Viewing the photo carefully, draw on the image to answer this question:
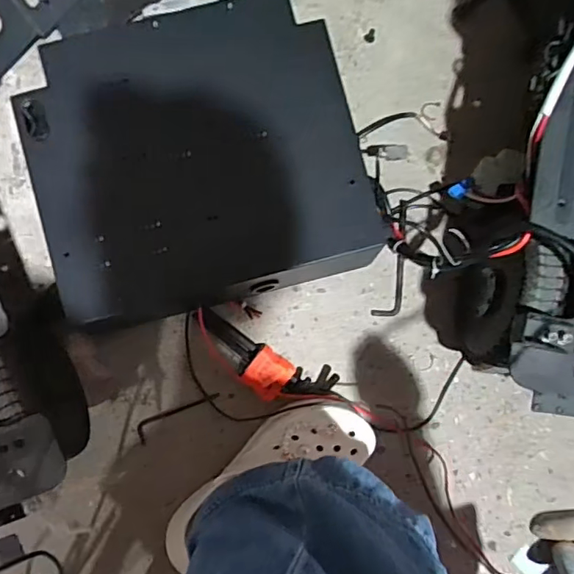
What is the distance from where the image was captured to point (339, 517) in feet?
1.197

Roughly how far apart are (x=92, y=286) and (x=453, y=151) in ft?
1.553

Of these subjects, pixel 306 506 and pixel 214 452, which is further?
pixel 214 452

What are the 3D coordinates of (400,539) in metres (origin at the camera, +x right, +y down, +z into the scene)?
(0.082, 0.185, 0.362)

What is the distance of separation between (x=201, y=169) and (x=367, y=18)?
0.975 feet

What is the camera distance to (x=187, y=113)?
57.9 centimetres

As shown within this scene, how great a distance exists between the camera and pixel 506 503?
646mm

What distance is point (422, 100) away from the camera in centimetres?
68.9

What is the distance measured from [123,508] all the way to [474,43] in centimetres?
69.8

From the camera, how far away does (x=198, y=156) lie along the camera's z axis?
56.9cm

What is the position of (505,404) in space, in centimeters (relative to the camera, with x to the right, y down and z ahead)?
(27.1, 15.2, 65.9)

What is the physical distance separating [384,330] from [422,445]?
0.496 feet

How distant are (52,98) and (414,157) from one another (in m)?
0.404

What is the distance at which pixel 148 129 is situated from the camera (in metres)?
0.571

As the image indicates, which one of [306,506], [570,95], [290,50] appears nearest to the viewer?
[306,506]

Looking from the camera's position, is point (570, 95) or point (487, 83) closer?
point (570, 95)

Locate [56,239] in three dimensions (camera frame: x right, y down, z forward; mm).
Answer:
(-234, -43, 548)

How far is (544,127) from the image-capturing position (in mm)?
520

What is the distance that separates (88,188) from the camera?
557 mm

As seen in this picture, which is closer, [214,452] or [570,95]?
[570,95]

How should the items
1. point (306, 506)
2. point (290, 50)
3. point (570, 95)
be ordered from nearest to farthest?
point (306, 506)
point (570, 95)
point (290, 50)

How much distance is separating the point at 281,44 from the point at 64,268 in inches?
12.65

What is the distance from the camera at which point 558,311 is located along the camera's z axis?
19.95 inches
